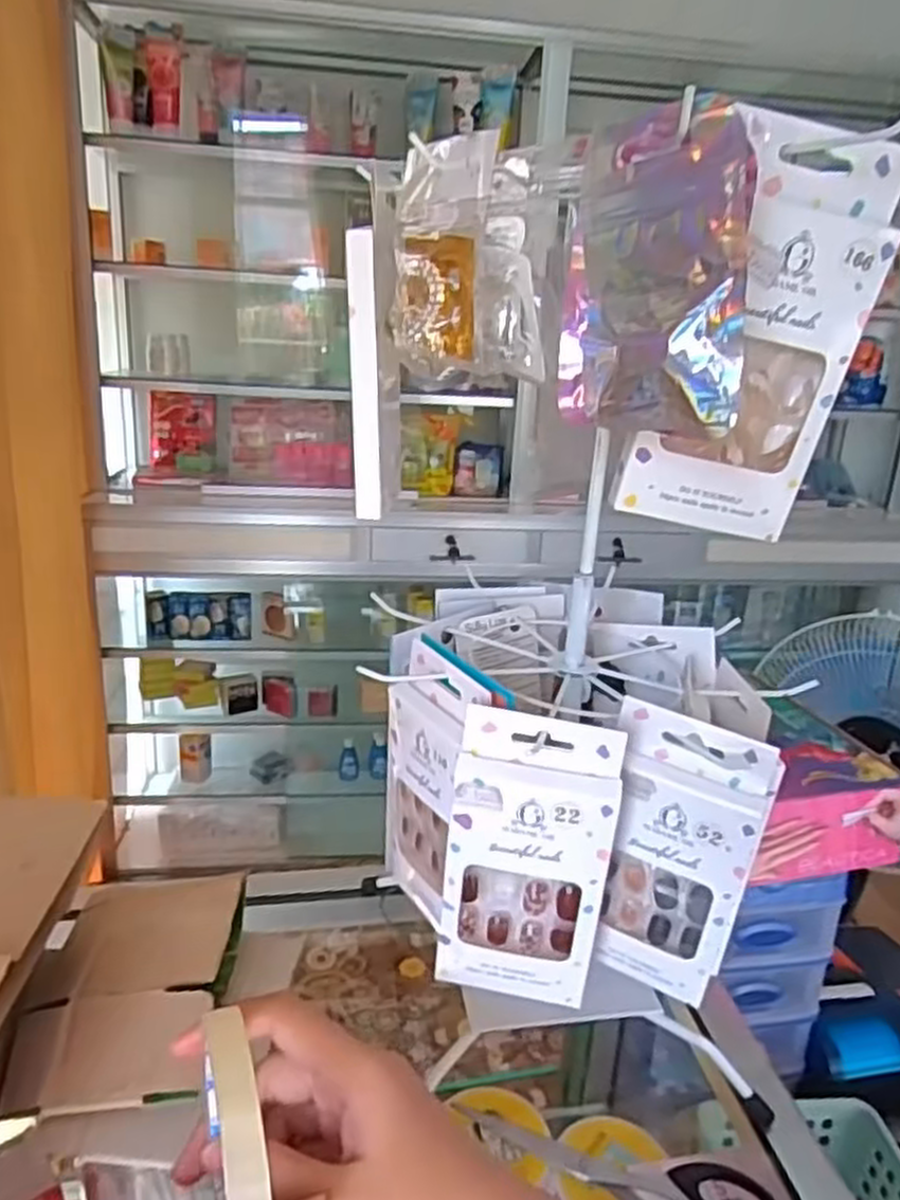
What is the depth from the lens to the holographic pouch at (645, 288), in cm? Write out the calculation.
Edge pixels: (691, 92), (658, 431)
Physical span across the view ≈ 10.9 cm
Span in the image = √((691 - 658)² + (431 - 92)²) = 341 px
Focal length ≈ 830 px
Depth = focal length · physical span / span in the image = 830 · 10.9 / 341 = 26.5 cm
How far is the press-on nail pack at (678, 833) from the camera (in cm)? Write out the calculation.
Edge pixels: (709, 723), (629, 977)
Physical span across the view ≈ 12.0 cm
Span in the image = √((709 - 629)² + (977 - 723)²) = 266 px
Depth = focal length · physical span / span in the image = 830 · 12.0 / 266 = 37.4 cm
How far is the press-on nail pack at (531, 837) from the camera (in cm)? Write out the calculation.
Edge pixels: (550, 719), (499, 993)
Physical span across the view ≈ 12.2 cm
Span in the image = √((550 - 499)² + (993 - 719)²) = 279 px
Depth = focal length · physical span / span in the image = 830 · 12.2 / 279 = 36.3 cm
